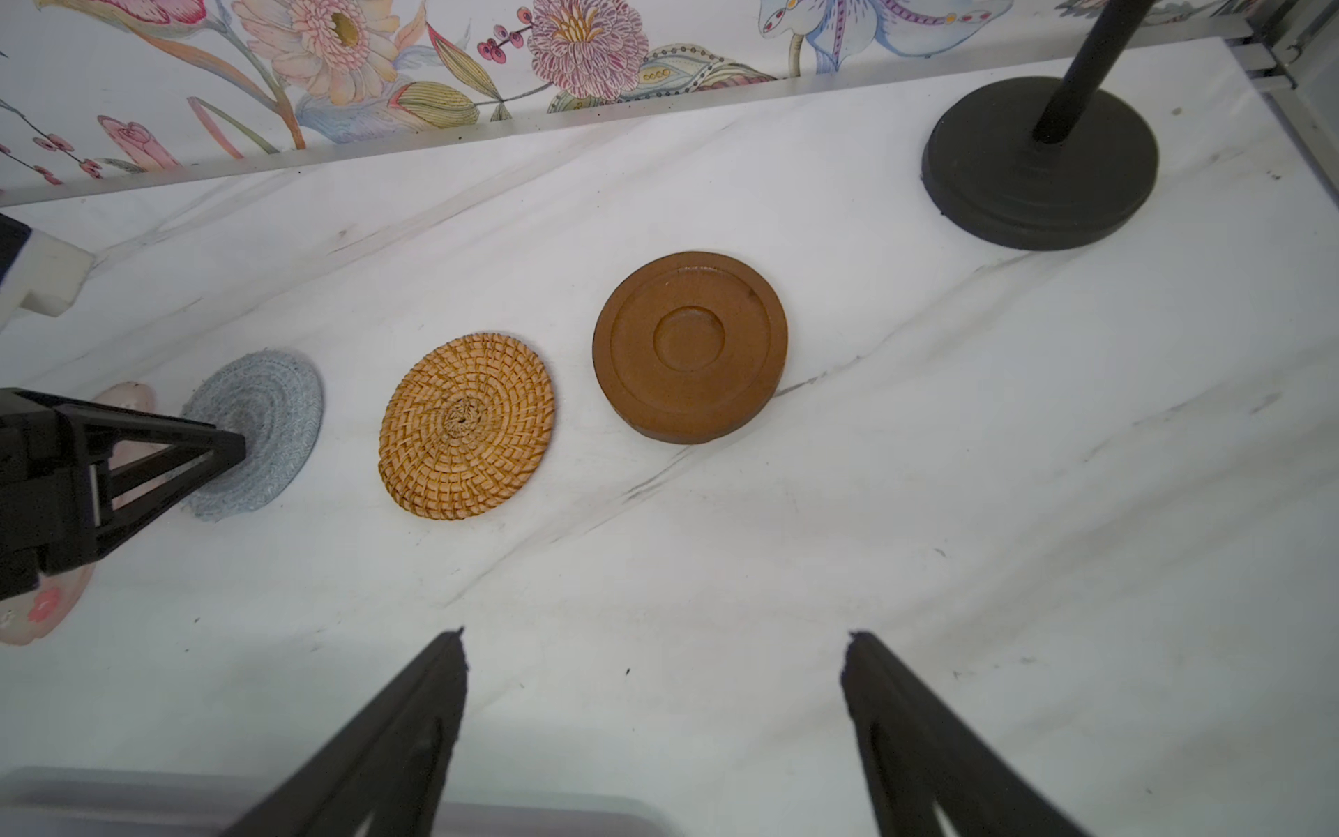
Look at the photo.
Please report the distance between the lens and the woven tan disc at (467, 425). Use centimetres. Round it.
27
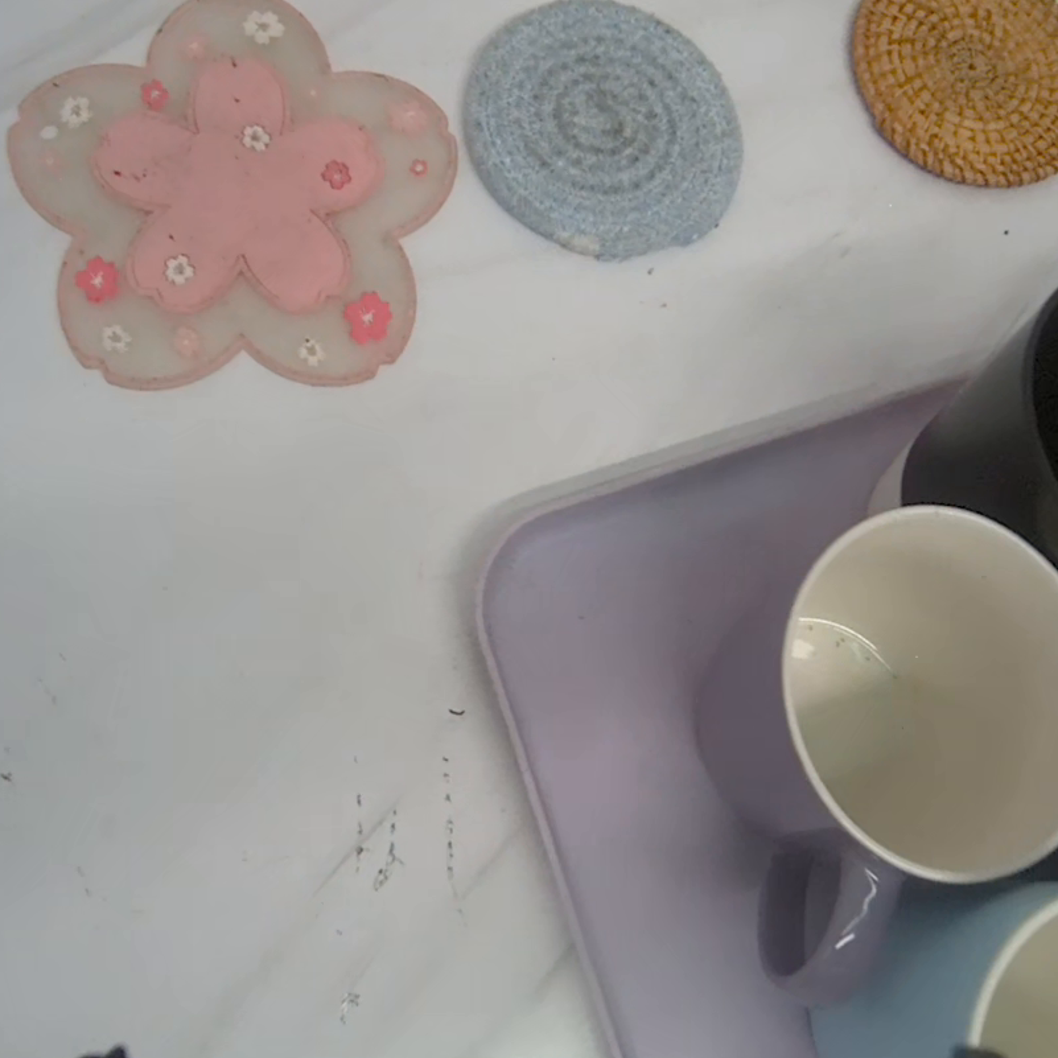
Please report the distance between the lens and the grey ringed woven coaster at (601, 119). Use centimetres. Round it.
34
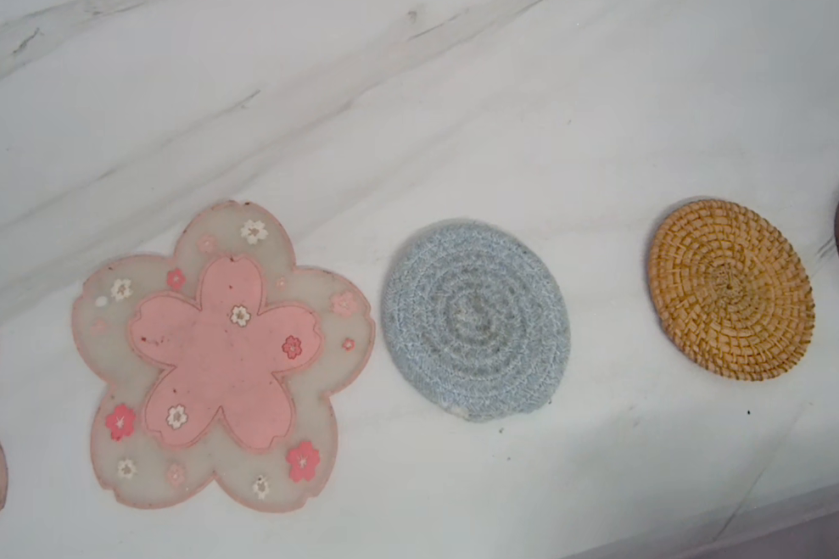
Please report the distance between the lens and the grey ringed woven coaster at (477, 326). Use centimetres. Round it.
32
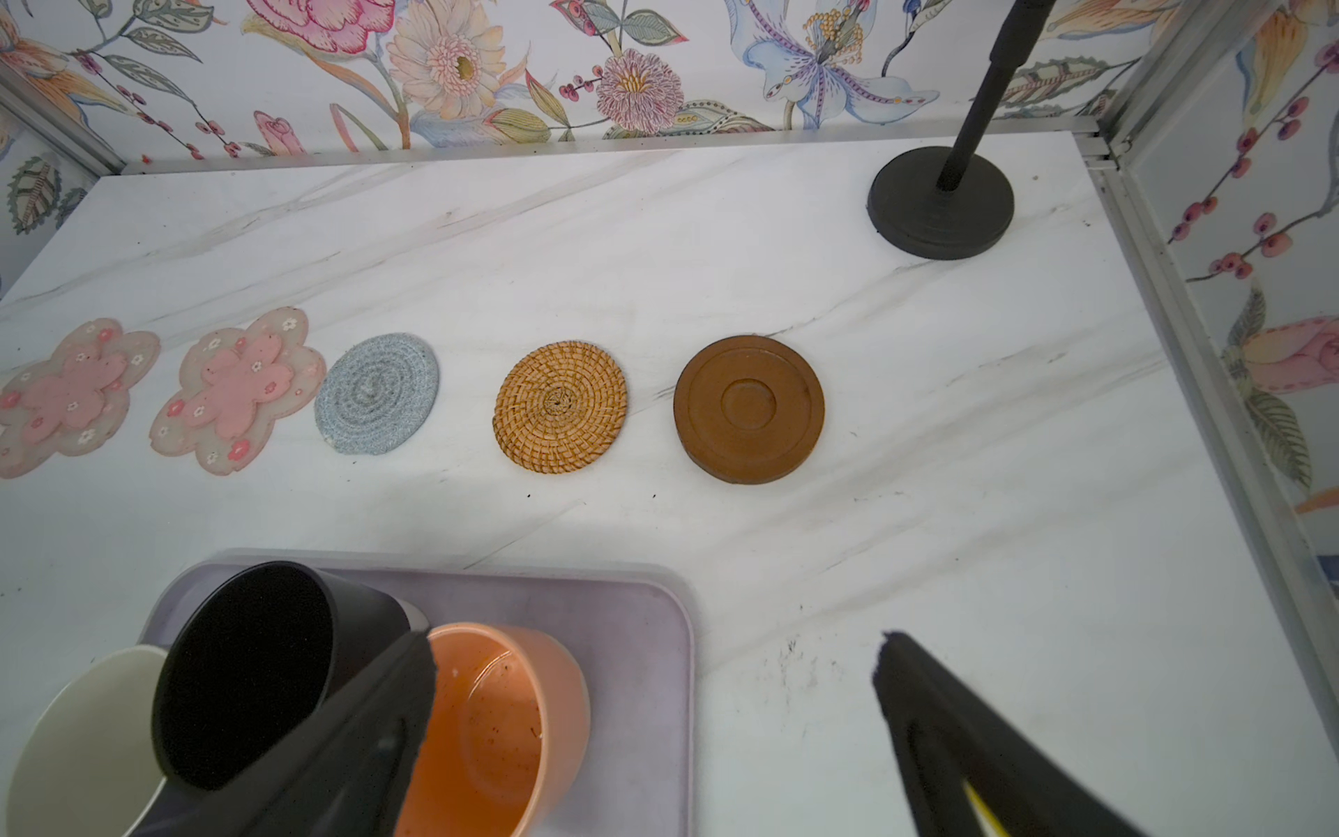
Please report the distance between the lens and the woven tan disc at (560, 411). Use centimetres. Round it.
37
